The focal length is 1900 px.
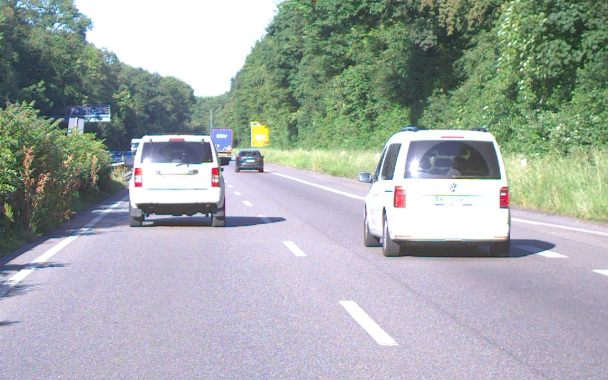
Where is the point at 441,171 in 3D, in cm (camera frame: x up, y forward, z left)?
(24, 2534, -182)

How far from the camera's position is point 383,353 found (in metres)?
14.3

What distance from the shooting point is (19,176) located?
30210 millimetres

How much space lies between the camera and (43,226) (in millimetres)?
31667

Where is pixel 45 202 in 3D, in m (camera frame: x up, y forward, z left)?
(-0.21, 31.79, 4.32)

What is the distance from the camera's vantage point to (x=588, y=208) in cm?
4177

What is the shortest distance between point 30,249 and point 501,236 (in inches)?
259

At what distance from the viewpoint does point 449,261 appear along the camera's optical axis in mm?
25187

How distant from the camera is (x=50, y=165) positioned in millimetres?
34104

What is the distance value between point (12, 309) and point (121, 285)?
8.84ft

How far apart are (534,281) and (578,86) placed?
35.9 metres

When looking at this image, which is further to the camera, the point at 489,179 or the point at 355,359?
the point at 489,179

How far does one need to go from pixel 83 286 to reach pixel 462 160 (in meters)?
7.01

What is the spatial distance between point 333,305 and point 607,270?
22.2ft

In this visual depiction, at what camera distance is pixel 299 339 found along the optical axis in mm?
15243

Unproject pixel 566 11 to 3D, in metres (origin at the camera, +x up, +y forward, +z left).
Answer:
(4.95, 53.58, -7.32)

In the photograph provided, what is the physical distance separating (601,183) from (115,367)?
96.1ft

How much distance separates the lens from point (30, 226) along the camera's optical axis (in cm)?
3109

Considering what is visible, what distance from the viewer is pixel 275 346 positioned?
1460 cm
